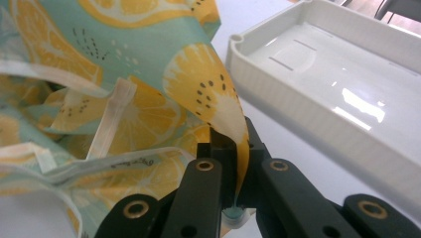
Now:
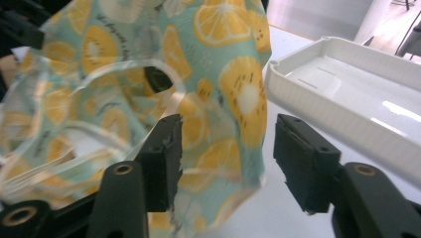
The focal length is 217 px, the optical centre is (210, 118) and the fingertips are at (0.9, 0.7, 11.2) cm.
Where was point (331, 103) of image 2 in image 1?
[308, 100]
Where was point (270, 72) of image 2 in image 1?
[231, 54]
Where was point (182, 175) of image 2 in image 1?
out of view
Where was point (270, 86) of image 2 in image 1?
[232, 72]
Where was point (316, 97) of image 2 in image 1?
[289, 91]
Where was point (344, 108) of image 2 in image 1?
[324, 108]
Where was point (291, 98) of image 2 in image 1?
[258, 88]
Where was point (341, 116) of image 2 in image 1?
[318, 117]
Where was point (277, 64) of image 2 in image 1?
[241, 41]
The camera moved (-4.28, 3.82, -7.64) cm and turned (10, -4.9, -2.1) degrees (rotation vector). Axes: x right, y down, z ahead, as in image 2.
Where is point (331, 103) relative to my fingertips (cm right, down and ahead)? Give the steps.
Match in image 1: (308, 100)
Lens distortion: small
Corrected for the turn = (308, 100) rotated by (-10, 4.9, 2.1) degrees = (332, 142)
Shift in y = 142 - 103 = 39 px
Pixels from centre = 142 - 118 = 24 px
Depth = (focal length * move down - pixels from centre * move ahead) / shift = (217 * 3.82 - 24 * (-7.64)) / 39 = (828.94 - (-183.36)) / 39 = 1012.3 / 39 = 26.0 cm
Right of the camera ~ 14.7 cm
Down from the camera ~ -1.8 cm
From the fingertips = (right, down, depth) - fingertips = (14.7, -1.8, 26.0) - (0.9, 0.7, 11.2) = (13.8, -2.5, 14.8) cm
Would closing now pinch that exact spot? no
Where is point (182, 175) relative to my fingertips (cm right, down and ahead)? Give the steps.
Match in image 1: out of view, so can't triangulate
Estimated depth ~ 15.9 cm
Right of the camera = (x - centre x) * depth / focal length = (182 - 210) * 15.9 / 217 = -2.1 cm
Down from the camera = (y - centre y) * depth / focal length = (175 - 118) * 15.9 / 217 = 4.2 cm
From the fingertips = (right, down, depth) - fingertips = (-2.1, 4.2, 15.9) - (0.9, 0.7, 11.2) = (-3.0, 3.5, 4.7) cm
Would closing now pinch that exact spot? no
